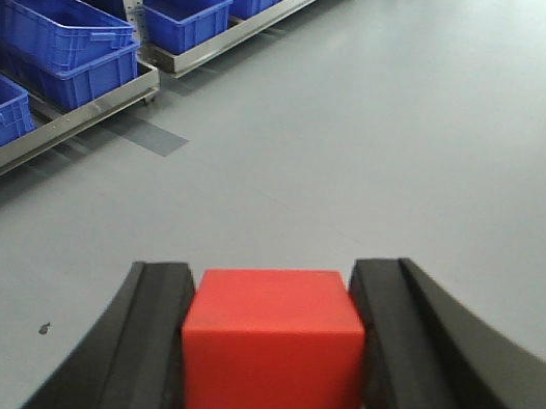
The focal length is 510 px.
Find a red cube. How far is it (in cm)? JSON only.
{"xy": [273, 338], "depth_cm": 9.4}
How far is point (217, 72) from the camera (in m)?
2.524
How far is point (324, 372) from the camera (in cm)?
9.5
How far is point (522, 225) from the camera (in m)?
1.573
